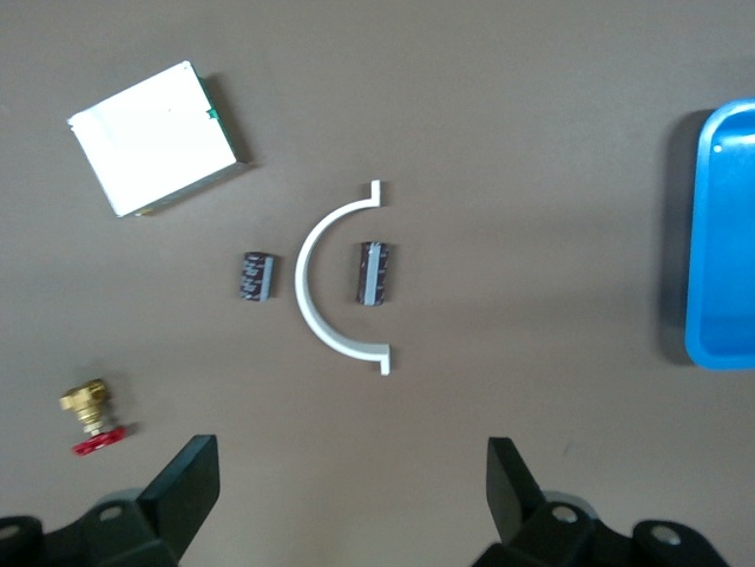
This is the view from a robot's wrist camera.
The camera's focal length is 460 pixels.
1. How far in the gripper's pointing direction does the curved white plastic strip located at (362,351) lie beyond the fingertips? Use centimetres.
I'd say 31.8 centimetres.
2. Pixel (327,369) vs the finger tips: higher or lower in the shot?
In the shot, pixel (327,369) appears higher than the finger tips.
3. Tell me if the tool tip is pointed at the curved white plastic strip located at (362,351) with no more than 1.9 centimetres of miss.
No.
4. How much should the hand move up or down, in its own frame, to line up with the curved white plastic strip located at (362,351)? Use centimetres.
You'd move 3.2 centimetres down.
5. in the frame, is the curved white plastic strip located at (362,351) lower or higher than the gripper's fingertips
The curved white plastic strip located at (362,351) is higher in the frame.
